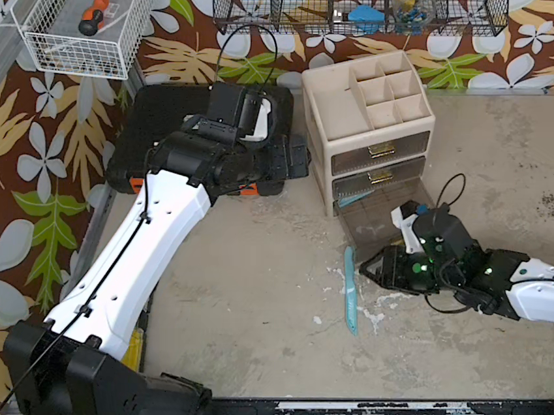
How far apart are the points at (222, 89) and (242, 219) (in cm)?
48.6
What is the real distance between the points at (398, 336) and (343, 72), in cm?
48.9
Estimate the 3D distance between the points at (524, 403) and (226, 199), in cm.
67.7
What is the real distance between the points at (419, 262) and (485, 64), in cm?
65.4
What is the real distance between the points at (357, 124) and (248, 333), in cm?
42.5
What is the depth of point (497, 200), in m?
1.032
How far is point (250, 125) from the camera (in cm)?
61.4
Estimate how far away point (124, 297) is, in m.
0.431
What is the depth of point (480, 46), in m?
1.169
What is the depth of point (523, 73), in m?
1.237
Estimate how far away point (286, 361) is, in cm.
83.0
